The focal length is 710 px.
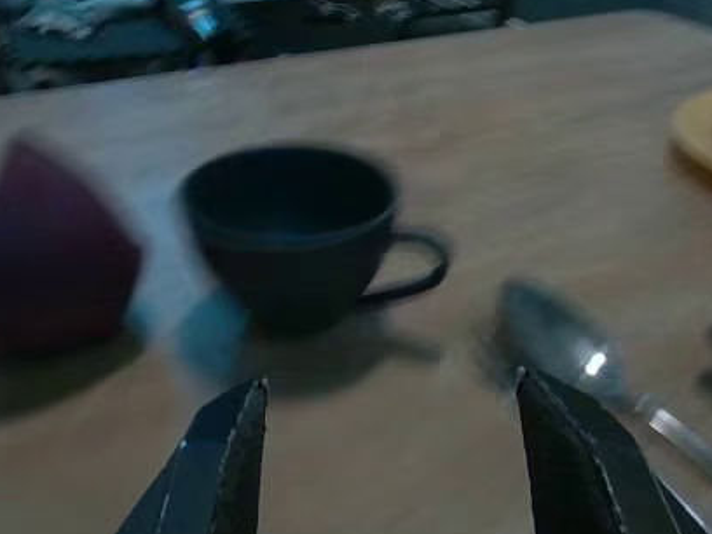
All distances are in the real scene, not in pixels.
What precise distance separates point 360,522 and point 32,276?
0.474 feet

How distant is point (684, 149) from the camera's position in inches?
18.28

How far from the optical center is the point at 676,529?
0.071 m

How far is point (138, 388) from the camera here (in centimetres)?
27.3

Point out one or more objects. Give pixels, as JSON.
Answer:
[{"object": "dark cup", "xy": [294, 229]}]

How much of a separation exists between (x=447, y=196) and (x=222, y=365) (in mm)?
184

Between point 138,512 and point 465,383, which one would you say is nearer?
point 138,512

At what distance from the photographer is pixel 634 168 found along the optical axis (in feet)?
1.457

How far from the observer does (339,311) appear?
294 millimetres

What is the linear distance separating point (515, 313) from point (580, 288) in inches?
2.10

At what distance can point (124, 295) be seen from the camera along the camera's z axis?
28.8cm

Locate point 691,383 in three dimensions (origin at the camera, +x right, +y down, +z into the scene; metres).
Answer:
(0.130, 0.045, 0.276)

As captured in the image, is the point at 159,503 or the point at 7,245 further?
the point at 7,245

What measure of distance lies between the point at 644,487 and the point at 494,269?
27.8cm

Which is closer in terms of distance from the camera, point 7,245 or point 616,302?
point 7,245

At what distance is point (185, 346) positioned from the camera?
0.297 metres

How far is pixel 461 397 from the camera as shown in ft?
0.889

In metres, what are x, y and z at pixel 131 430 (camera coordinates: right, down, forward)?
(-0.081, 0.059, 0.254)
